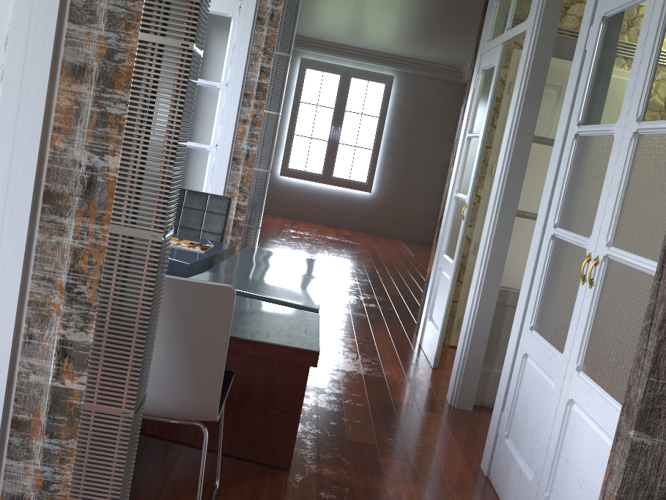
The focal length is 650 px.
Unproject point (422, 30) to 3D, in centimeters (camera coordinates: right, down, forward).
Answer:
(115, -281, 818)

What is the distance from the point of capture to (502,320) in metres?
3.83

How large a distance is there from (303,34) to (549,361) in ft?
28.6

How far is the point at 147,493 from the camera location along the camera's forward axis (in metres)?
2.38

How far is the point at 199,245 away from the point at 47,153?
2.23 m

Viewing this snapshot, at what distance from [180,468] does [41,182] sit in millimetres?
1555

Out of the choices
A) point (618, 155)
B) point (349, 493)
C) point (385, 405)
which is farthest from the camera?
point (385, 405)

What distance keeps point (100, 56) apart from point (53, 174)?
0.88ft

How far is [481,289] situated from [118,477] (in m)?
2.60

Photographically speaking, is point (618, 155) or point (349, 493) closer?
point (618, 155)

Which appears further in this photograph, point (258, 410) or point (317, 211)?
point (317, 211)

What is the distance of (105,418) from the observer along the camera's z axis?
1432 millimetres

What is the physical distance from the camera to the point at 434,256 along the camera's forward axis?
16.6 feet

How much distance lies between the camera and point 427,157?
11.0m

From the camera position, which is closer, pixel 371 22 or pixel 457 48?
pixel 371 22

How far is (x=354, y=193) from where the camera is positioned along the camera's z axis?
1109 cm

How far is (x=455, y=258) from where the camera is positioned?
4.32 meters

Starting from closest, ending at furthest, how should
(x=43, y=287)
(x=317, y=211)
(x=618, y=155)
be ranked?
(x=43, y=287) → (x=618, y=155) → (x=317, y=211)

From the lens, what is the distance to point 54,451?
1462 millimetres

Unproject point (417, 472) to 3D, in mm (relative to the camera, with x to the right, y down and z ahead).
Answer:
(377, 985, 2925)

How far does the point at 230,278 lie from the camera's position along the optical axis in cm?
300

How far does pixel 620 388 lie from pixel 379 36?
26.1 feet

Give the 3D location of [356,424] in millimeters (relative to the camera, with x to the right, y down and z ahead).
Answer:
(118, 873, 3305)
